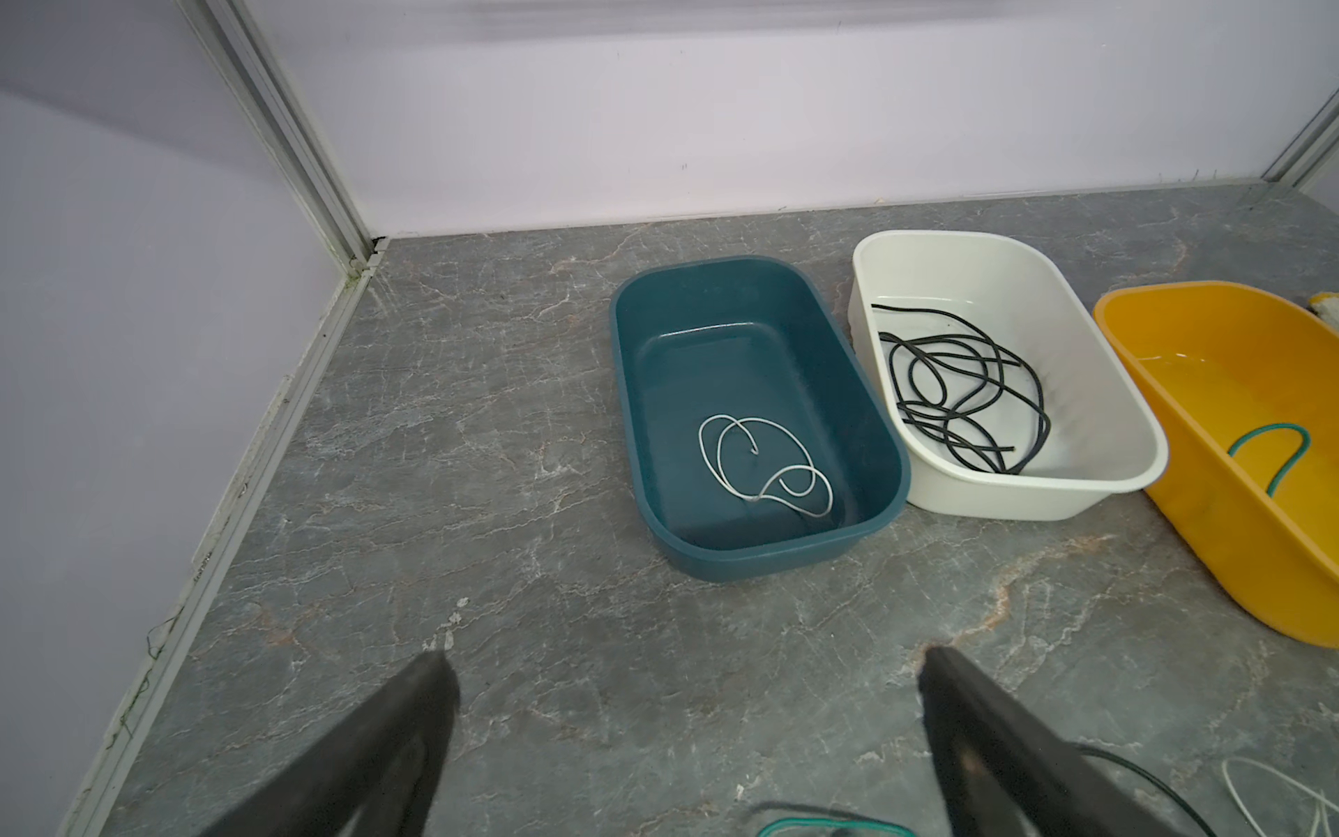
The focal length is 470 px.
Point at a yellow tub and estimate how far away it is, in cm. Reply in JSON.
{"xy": [1229, 358], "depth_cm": 38.7}
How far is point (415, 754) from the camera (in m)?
0.08
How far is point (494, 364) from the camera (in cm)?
42.5
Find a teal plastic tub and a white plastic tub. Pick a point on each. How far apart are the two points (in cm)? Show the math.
Teal plastic tub: pixel (727, 338), depth: about 42.9 cm
White plastic tub: pixel (983, 277), depth: about 43.1 cm
Difference in the image plane: about 24.0 cm
Depth difference = 43.1 - 42.9 = 0.2 cm
Distance = sqrt(difference in the image plane^2 + depth difference^2) = sqrt(24.0^2 + 0.2^2) = 24.0 cm
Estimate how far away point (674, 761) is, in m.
0.25
